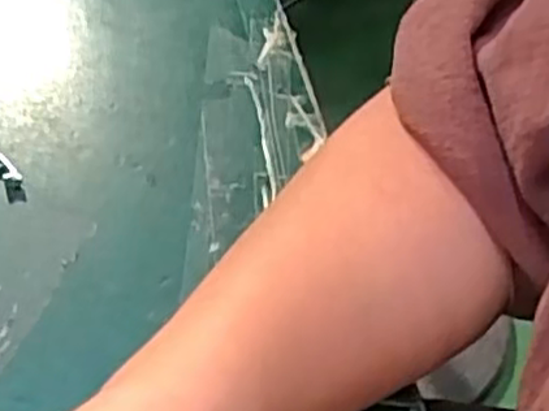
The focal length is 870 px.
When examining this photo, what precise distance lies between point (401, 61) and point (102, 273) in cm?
14.9

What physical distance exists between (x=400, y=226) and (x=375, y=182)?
0.019 m

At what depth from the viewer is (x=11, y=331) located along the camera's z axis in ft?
1.125

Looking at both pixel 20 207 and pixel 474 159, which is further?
pixel 20 207

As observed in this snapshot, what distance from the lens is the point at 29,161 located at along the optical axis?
0.405m

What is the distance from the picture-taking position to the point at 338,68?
1.658 m

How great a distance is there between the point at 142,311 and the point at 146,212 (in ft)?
0.184

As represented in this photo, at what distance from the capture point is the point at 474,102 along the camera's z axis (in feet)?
1.011

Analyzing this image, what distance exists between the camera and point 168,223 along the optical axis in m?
0.385

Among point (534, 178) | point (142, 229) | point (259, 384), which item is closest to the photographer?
point (259, 384)

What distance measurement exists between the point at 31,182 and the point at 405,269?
18.9cm

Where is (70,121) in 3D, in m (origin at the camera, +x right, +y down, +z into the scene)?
(-0.101, -0.042, 0.427)

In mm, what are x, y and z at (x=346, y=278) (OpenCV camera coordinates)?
(22, 23, 281)

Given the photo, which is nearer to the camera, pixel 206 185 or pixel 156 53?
pixel 206 185

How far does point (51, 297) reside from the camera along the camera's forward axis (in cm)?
35.5

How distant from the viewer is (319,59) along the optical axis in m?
1.656

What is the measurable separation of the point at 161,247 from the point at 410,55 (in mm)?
130

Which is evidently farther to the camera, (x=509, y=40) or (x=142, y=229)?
(x=142, y=229)

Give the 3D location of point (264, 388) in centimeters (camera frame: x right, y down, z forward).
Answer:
(-0.3, 5.1, 24.9)

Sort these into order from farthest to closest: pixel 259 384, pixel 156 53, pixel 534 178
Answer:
pixel 156 53
pixel 534 178
pixel 259 384

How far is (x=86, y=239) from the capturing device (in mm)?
374

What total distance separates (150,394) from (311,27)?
1.461 m

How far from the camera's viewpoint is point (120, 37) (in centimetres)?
46.9
